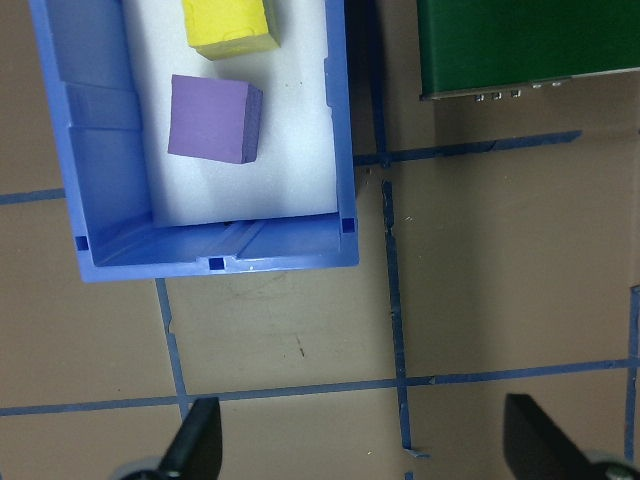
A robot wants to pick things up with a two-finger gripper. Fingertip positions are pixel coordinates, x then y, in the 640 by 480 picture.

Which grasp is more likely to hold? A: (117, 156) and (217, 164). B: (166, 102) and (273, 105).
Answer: B

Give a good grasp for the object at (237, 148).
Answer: [[198, 67], [243, 172]]

